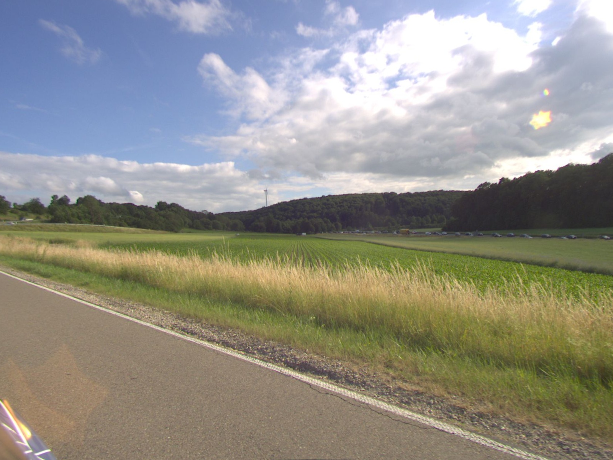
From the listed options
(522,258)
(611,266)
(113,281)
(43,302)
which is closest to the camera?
(43,302)

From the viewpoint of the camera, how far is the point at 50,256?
20349 millimetres

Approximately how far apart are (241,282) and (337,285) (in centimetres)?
269

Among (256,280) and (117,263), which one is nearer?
(256,280)

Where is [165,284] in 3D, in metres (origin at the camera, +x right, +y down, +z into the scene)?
(-4.03, 1.51, 11.02)

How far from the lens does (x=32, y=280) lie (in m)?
14.0

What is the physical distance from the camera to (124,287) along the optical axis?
431 inches

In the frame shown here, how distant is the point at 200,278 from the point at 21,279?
7156mm

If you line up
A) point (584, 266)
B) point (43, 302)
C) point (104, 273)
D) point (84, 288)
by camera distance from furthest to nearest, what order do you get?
1. point (584, 266)
2. point (104, 273)
3. point (84, 288)
4. point (43, 302)

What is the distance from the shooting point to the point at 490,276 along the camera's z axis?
91.5ft

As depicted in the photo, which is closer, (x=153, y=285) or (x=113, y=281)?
(x=153, y=285)

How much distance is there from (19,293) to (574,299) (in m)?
21.3

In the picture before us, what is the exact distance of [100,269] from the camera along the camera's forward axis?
1482 centimetres

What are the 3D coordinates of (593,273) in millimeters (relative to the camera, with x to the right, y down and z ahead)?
(25815, 3770, 33836)

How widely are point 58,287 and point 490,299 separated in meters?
16.9

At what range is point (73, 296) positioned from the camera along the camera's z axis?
10.1 m

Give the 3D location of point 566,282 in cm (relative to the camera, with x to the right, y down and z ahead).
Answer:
(1813, 354, 2631)

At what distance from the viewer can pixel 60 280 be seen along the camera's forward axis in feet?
42.3

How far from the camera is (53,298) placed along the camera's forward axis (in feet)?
31.2

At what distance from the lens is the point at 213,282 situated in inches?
377

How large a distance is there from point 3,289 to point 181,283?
5571 millimetres

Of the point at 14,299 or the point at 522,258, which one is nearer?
the point at 14,299

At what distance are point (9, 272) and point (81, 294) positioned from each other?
9.74 meters
